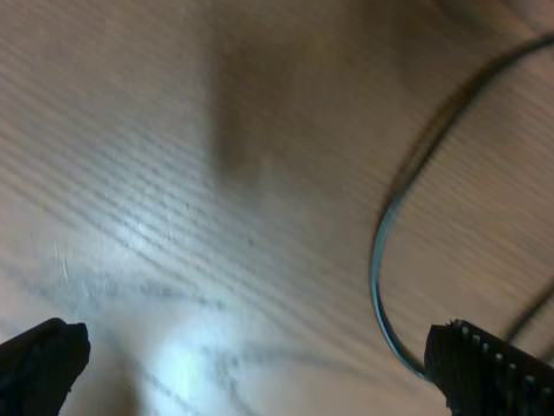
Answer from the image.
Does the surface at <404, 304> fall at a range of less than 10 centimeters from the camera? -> nope
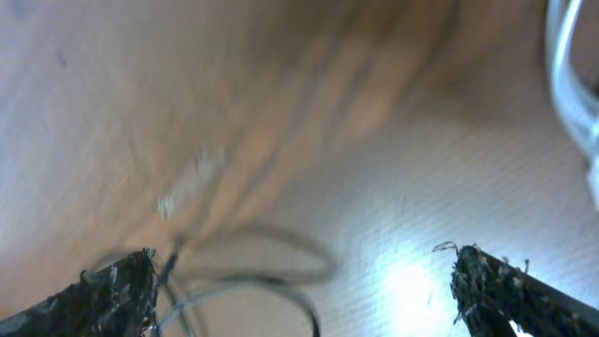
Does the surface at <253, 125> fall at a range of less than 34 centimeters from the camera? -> yep
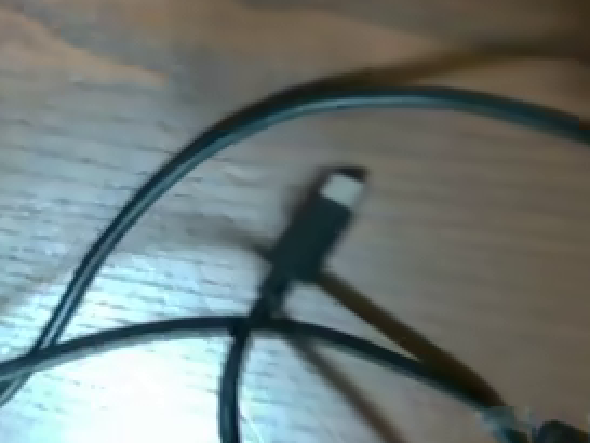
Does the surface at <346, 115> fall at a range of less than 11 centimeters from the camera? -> nope
